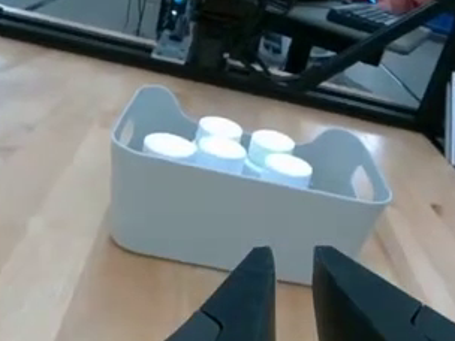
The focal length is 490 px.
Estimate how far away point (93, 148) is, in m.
0.464
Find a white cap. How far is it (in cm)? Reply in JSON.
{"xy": [169, 147], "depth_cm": 33.4}
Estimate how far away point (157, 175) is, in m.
0.311
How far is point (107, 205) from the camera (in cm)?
38.6
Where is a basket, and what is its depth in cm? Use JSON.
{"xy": [196, 214], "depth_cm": 32.5}
